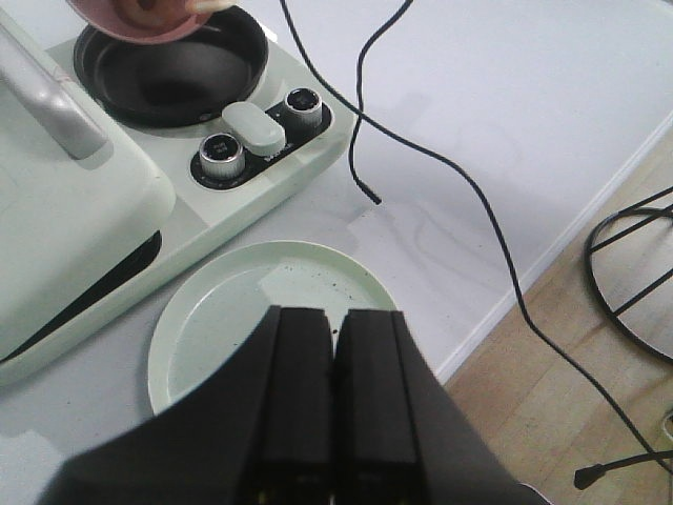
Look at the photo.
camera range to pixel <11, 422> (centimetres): 35.1
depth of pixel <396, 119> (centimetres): 53.8
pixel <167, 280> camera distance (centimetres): 38.6
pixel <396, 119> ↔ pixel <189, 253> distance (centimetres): 26.7
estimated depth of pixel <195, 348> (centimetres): 38.2
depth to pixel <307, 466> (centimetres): 7.1
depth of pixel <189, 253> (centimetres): 38.1
